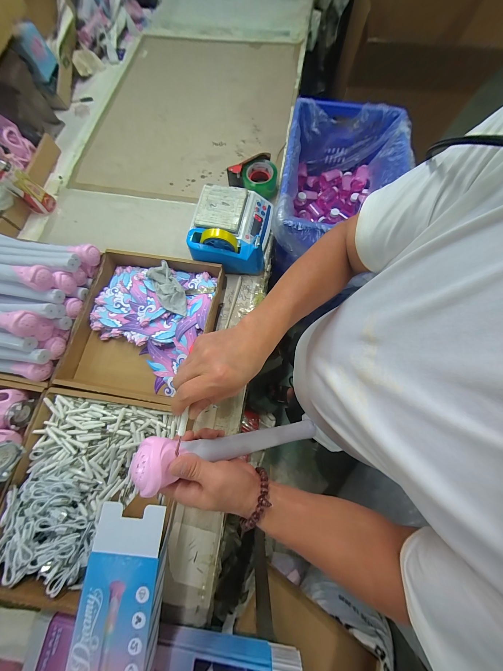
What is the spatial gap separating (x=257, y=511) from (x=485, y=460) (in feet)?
0.679

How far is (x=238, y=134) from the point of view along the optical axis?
80.1 centimetres

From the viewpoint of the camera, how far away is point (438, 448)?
6.78 inches

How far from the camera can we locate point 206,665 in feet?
1.273

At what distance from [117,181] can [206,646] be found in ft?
3.942

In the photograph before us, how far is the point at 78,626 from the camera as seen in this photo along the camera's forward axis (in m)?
0.324

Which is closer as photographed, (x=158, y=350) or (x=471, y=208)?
(x=471, y=208)

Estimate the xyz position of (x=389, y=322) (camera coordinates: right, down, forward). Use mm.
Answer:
(141, -13, 222)

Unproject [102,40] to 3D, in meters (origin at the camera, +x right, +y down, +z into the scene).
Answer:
(-0.597, -1.182, 0.873)

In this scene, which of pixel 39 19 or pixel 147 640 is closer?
pixel 147 640

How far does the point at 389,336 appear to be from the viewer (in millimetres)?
222

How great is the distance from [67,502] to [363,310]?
0.673 m

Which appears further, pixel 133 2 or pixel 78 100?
pixel 133 2

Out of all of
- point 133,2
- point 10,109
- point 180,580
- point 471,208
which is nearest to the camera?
point 471,208

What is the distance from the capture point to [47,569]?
0.412m

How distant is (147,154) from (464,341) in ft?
3.260

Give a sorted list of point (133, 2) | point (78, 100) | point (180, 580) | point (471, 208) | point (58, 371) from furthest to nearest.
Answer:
point (133, 2), point (78, 100), point (58, 371), point (180, 580), point (471, 208)

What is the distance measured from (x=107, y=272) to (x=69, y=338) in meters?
0.211

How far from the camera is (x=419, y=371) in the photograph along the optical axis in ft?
0.628

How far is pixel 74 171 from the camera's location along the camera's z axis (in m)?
0.746

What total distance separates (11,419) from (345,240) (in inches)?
29.78

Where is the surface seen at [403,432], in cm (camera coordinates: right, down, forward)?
(13.9, 8.9, 20.0)

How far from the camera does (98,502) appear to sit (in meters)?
0.476
